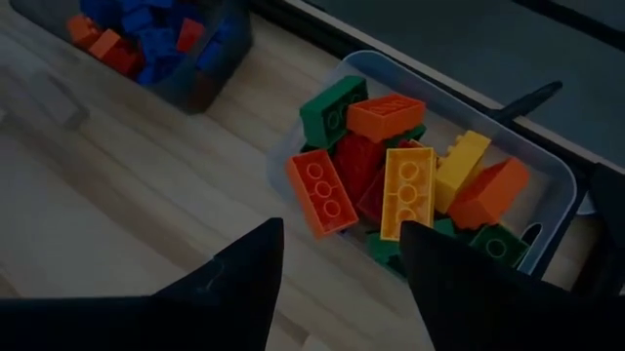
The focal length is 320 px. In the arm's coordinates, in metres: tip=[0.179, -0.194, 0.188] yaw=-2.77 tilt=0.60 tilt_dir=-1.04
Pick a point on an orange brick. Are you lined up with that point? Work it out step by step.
Orange brick: at (482, 203)
Going straight down, the gripper lands at: (349, 245)
Gap right in the image ≈ 0.091 m
Gap up in the image ≈ 0.026 m
Image right, in the arm's axes = (cos(yaw), sin(yaw)) = (cos(-2.77), sin(-2.77)) = (-0.932, -0.363)
Image up, in the arm's axes = (-sin(yaw), cos(yaw)) = (0.363, -0.932)
Move = gap right × image right + gap up × image up = 0.091 × (-0.932, -0.363) + 0.026 × (0.363, -0.932) = (-0.075, -0.057) m
Target = tip + move = (0.179, -0.194) + (-0.075, -0.057) = (0.104, -0.251) m
Length of the move = √((-0.075)² + (-0.057)²) = 0.094 m
Lined up (within 0.02 m)? 0.094 ≥ 0.02, so no
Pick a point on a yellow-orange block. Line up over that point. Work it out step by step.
Yellow-orange block: at (456, 171)
Going straight down, the gripper lands at: (349, 245)
Gap right in the image ≈ 0.079 m
Gap up in the image ≈ 0.051 m
Image right, in the arm's axes = (cos(yaw), sin(yaw)) = (cos(-2.77), sin(-2.77)) = (-0.932, -0.363)
Image up, in the arm's axes = (-sin(yaw), cos(yaw)) = (0.363, -0.932)
Move = gap right × image right + gap up × image up = 0.079 × (-0.932, -0.363) + 0.051 × (0.363, -0.932) = (-0.055, -0.076) m
Target = tip + move = (0.179, -0.194) + (-0.055, -0.076) = (0.124, -0.270) m
Length of the move = √((-0.055)² + (-0.076)²) = 0.094 m
Lined up already (within 0.02 m)? 0.094 ≥ 0.02, so no
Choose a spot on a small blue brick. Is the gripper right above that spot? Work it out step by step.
Small blue brick: at (157, 38)
Going straight down, the gripper lands at: (349, 245)
Gap right in the image ≈ -0.189 m
Gap up in the image ≈ 0.204 m
Image right, in the arm's axes = (cos(yaw), sin(yaw)) = (cos(-2.77), sin(-2.77)) = (-0.932, -0.363)
Image up, in the arm's axes = (-sin(yaw), cos(yaw)) = (0.363, -0.932)
Move = gap right × image right + gap up × image up = -0.189 × (-0.932, -0.363) + 0.204 × (0.363, -0.932) = (0.250, -0.122) m
Target = tip + move = (0.179, -0.194) + (0.250, -0.122) = (0.429, -0.316) m
Length of the move = √(0.250² + (-0.122)²) = 0.278 m
Lined up (within 0.02 m)? 0.278 ≥ 0.02, so no
